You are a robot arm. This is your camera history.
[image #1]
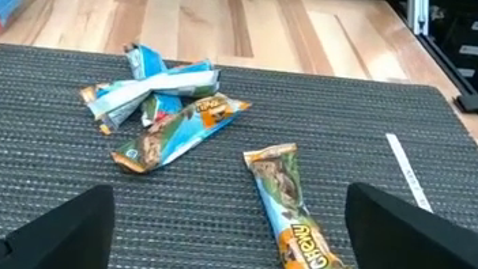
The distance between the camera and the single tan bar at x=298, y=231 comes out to 298 mm.
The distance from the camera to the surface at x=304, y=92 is 465 mm.
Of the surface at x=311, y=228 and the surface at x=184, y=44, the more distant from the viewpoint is the surface at x=184, y=44.
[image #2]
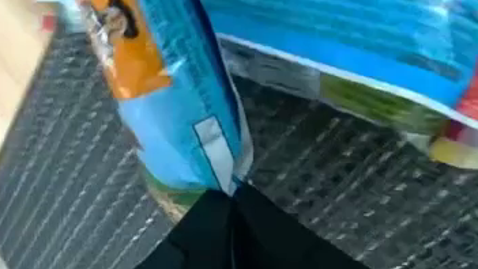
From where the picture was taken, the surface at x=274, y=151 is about 125 mm away.
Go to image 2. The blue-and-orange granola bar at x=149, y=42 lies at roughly 91 mm from the camera.
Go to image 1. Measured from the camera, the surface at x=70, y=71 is 423 mm away.
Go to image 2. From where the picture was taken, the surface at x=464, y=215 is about 106 mm away.
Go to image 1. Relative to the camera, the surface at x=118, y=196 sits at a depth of 318 mm.
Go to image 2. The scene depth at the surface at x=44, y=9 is 158 mm.
